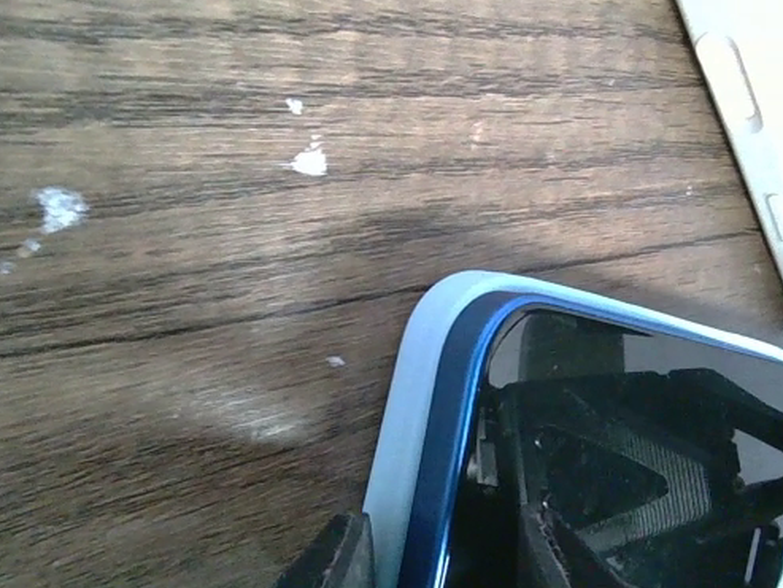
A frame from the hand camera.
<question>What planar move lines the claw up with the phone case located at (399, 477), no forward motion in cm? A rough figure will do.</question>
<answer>Move 1 centimeter to the left and 1 centimeter up.</answer>
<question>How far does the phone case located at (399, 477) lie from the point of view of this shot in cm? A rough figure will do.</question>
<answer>I'd estimate 10 centimeters.</answer>
